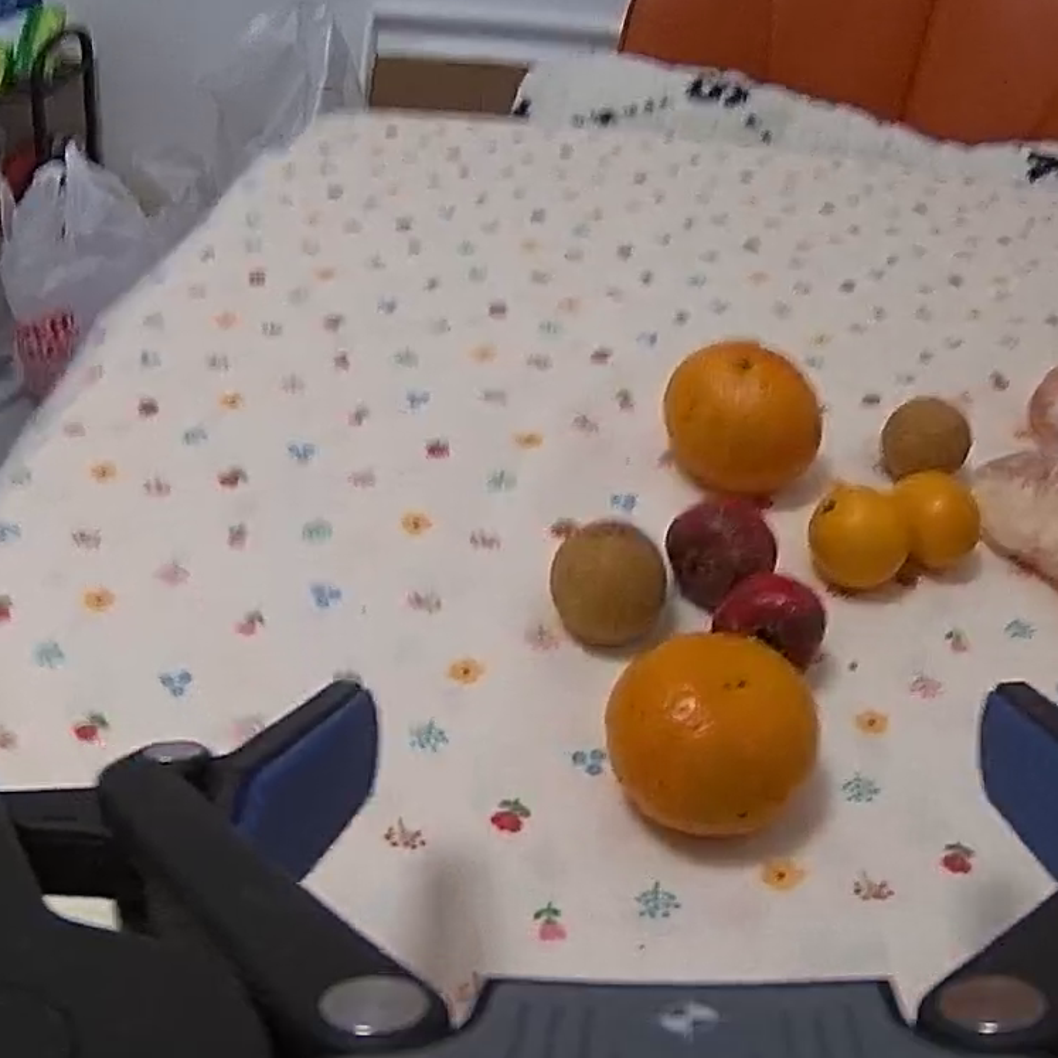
1. For the flower-print cloth at 322,455, the stationary target, which direction must the round brown fruit at 605,577 be moved horizontally in the image?
Left
2. Is the round brown fruit at 605,577 too wide to fit between gripper fingers that open to 1 cm? Write 1 for yes and 0 for no.
1
